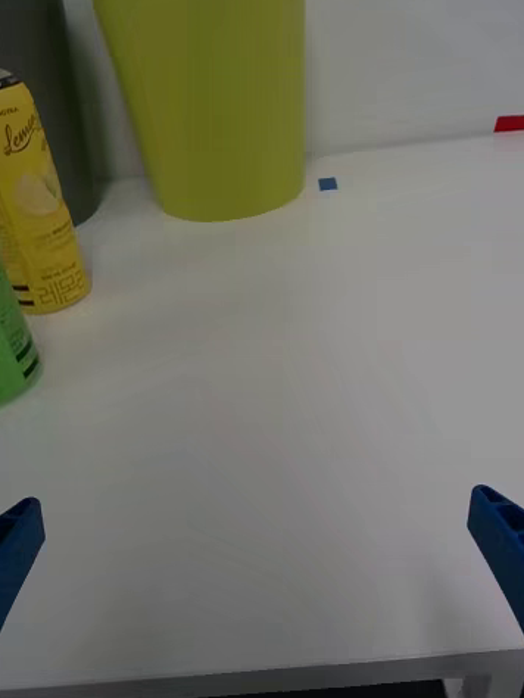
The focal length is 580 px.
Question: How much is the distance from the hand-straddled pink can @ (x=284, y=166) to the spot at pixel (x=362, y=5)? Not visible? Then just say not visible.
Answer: not visible

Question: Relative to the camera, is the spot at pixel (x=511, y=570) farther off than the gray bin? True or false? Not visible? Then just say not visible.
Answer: False

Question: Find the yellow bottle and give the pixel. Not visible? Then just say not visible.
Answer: (x=13, y=201)

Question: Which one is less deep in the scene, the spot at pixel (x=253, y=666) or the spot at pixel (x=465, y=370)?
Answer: The spot at pixel (x=253, y=666)

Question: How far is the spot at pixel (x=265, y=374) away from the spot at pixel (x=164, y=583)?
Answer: 14.6 centimetres

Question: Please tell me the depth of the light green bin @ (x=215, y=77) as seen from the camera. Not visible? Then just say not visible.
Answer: 48.6 centimetres

